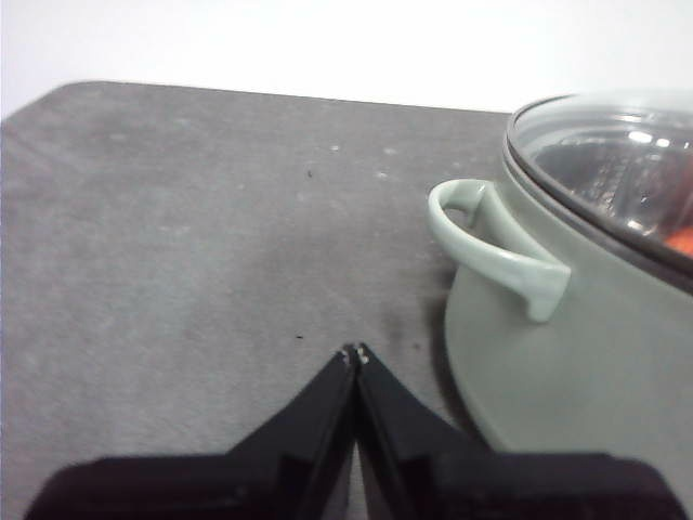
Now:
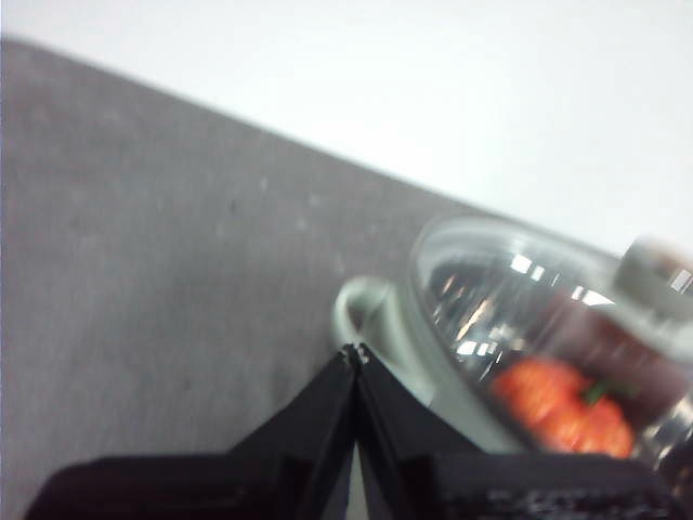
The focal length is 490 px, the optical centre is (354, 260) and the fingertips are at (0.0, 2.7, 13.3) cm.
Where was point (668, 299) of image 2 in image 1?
out of view
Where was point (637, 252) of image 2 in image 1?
out of view
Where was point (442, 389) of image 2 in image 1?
[581, 264]
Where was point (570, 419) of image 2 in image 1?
out of view
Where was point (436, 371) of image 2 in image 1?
[570, 245]
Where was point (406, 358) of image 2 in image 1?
[528, 240]
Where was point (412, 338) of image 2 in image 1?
[528, 218]
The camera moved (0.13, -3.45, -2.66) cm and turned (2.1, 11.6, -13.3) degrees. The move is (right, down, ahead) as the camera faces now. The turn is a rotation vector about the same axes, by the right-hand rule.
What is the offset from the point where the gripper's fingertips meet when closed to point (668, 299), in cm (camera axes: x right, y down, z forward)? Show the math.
Match in image 1: out of view, so can't triangulate
Depth by eye ≈ 22.9 cm
Right of the camera ≈ 14.5 cm
Down from the camera ≈ 1.8 cm
Offset = (right, down, depth) − fingertips = (14.5, 1.8, 22.9) − (0.0, 2.7, 13.3) = (14.5, -0.9, 9.6) cm
If I closed now, would that point be between the fingertips? no
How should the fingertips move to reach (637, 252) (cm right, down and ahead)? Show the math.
Match in image 1: out of view, so can't triangulate
Depth by eye ≈ 24.7 cm
Right of the camera ≈ 14.1 cm
Down from the camera ≈ -0.4 cm
Offset = (right, down, depth) − fingertips = (14.1, -0.4, 24.7) − (0.0, 2.7, 13.3) = (14.1, -3.1, 11.4) cm
If I closed now, would that point be between the fingertips? no
